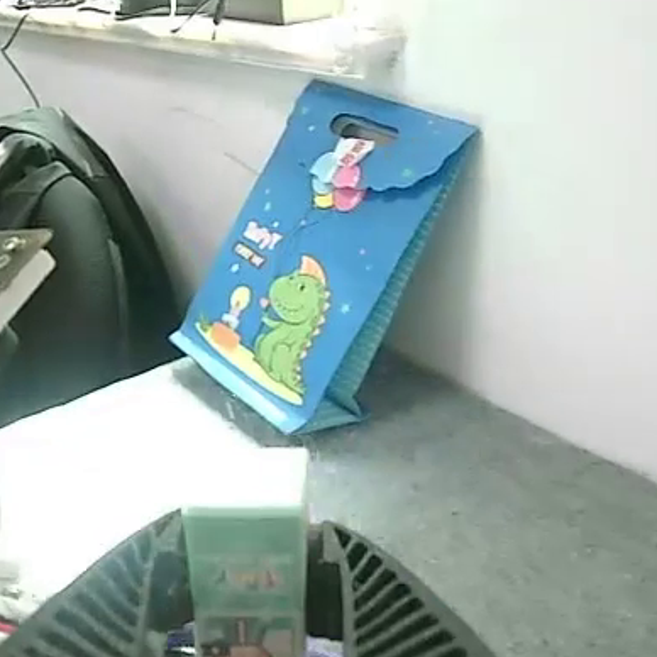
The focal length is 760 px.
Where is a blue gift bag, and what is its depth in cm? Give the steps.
Pixel: (314, 259)
Edge pixels: (251, 408), (382, 99)
Span in the image = √((382 − 251)² + (408 − 99)²) = 336 px
Actual span ≈ 26.2 cm
Depth = focal length × actual span ÷ span in the image = 760 × 26.2 ÷ 336 = 59.3 cm
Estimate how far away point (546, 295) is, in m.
0.550
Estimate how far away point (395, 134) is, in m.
0.578
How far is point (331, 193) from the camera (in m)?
0.610
